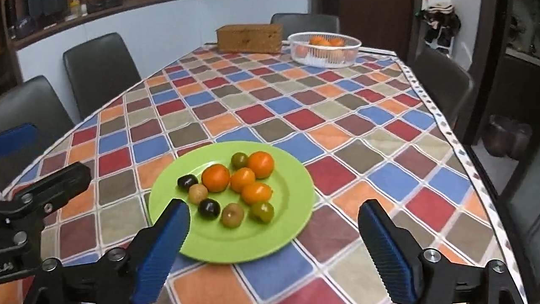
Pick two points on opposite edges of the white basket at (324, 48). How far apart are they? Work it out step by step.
True size ≈ 24.3 cm
Edges: (288, 47), (358, 52)
Size in pixels = √((358 - 288)² + (52 - 47)²) = 70 px
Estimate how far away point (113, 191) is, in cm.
34.6
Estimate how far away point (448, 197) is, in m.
0.328
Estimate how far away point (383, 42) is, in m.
2.241
